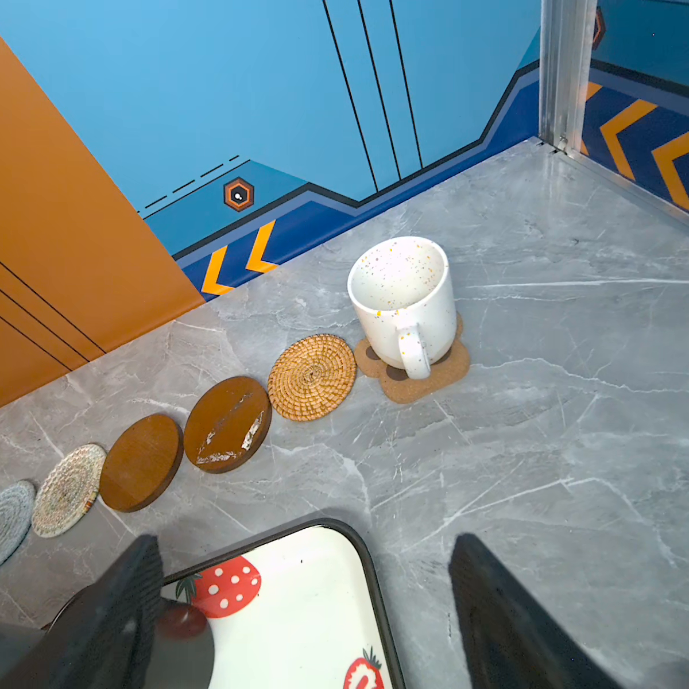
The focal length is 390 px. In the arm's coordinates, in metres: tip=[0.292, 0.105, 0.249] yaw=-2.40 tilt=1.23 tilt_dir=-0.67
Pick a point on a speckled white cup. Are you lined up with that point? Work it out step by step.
Speckled white cup: pixel (399, 278)
Where the gripper would land if lowered vertically: (450, 648)
Offset right in the image ≈ 0.024 m (as if seen from straight overhead; perspective puts the point's pixel left of the landing spot)
Offset up in the image ≈ 0.281 m
Image right, in the arm's axes = (cos(yaw), sin(yaw)) = (cos(-2.40), sin(-2.40)) = (-0.737, -0.675)
Image up, in the arm's axes = (-sin(yaw), cos(yaw)) = (0.675, -0.737)
Move = offset right * image right + offset up * image up = 0.024 * (-0.737, -0.675) + 0.281 * (0.675, -0.737) = (0.172, -0.223) m
New position = tip + move = (0.292, 0.105) + (0.172, -0.223) = (0.464, -0.118) m
Length of the move = sqrt(0.172^2 + (-0.223)^2) = 0.282 m
Lined up (within 0.02 m)? 0.282 >= 0.02, so no
